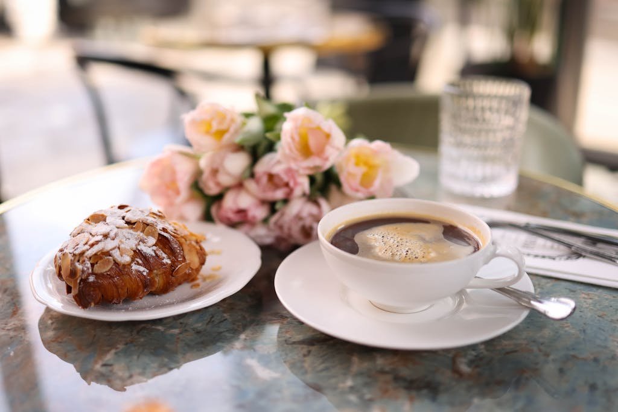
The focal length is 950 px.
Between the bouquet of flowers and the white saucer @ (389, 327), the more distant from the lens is the bouquet of flowers.
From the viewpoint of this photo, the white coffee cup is 56.2 cm away.
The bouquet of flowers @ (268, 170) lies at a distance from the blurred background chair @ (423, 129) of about 52.9 cm.
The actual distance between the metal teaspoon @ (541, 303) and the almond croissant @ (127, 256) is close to 26.4 cm.
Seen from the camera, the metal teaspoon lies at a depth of 59.6 cm.
